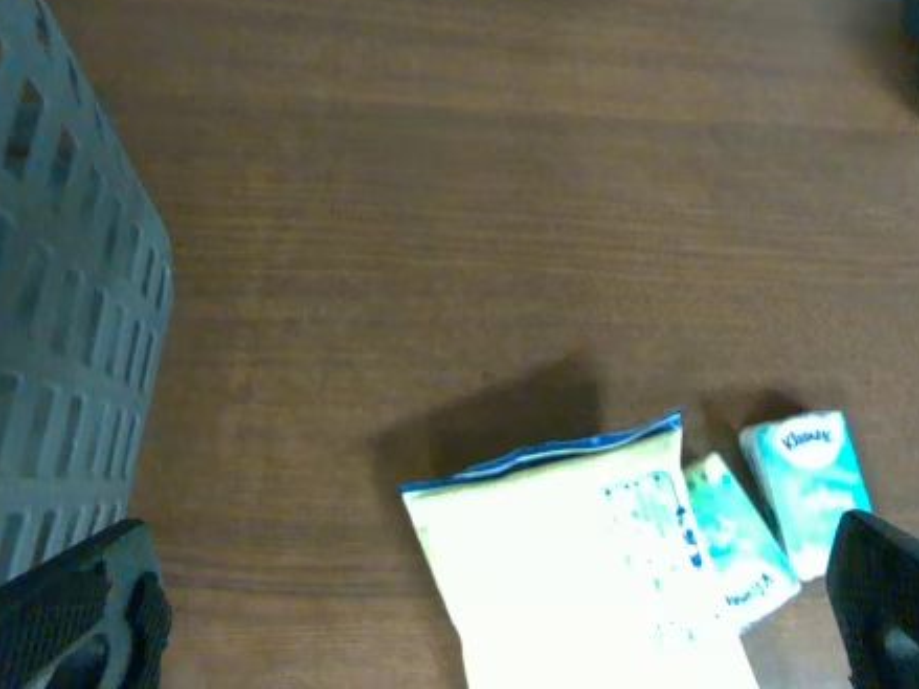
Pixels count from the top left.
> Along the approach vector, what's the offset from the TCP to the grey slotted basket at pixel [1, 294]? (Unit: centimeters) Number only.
10.0
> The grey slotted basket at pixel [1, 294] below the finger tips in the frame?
no
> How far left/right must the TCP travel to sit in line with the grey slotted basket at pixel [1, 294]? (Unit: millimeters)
139 to the left
